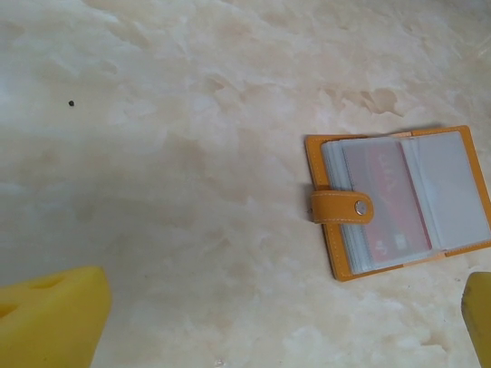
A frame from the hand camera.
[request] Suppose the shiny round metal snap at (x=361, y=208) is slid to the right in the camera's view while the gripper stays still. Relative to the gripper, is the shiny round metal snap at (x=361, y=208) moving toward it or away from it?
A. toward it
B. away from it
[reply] B
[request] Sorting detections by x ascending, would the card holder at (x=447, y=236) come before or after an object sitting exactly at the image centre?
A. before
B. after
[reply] B
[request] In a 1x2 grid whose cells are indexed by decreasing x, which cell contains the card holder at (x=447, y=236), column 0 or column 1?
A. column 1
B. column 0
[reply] B
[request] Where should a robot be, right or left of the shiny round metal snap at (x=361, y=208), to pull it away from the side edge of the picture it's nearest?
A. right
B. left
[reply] B
